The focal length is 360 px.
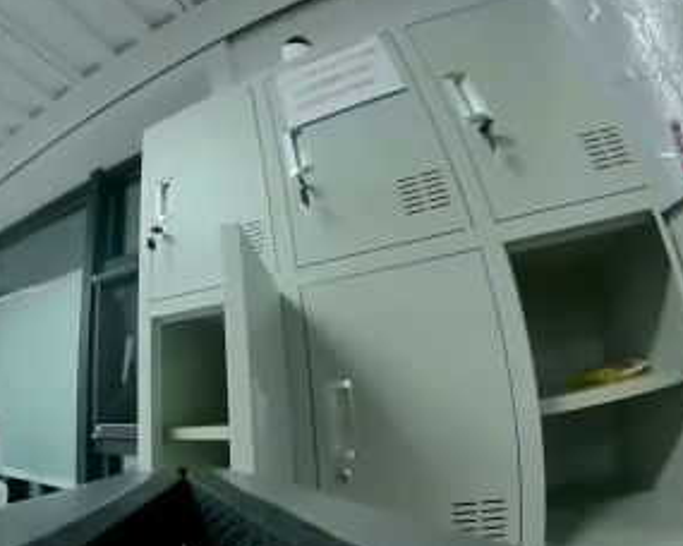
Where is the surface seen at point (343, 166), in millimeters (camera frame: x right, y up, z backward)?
(9, 174, -611)

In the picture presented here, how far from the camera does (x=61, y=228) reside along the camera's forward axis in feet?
6.152

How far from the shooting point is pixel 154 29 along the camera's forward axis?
56.45 inches

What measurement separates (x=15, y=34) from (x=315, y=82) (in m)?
1.669

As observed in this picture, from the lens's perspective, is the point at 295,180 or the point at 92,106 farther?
the point at 92,106

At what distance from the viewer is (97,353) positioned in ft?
4.671

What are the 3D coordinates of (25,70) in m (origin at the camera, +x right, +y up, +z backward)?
(-1.515, 1.133, -1.252)

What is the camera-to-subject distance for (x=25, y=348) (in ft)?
5.284

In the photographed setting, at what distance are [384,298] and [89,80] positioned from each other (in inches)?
77.56

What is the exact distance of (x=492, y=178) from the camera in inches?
21.90

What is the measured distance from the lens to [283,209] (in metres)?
0.612

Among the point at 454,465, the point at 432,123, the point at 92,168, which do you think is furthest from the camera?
the point at 92,168

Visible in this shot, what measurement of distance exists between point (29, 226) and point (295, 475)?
8.659 feet

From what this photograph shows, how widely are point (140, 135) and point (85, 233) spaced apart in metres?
0.636

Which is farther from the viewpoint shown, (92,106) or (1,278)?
(1,278)

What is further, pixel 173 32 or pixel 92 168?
pixel 92 168

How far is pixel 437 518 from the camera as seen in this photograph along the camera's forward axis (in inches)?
17.23

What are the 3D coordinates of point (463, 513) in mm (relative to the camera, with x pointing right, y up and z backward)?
(175, -291, -434)

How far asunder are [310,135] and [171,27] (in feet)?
4.638

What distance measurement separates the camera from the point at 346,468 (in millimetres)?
476

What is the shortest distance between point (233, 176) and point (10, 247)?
2.657 m

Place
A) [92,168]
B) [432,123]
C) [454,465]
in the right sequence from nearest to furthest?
[454,465]
[432,123]
[92,168]

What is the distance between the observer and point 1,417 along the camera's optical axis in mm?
1081
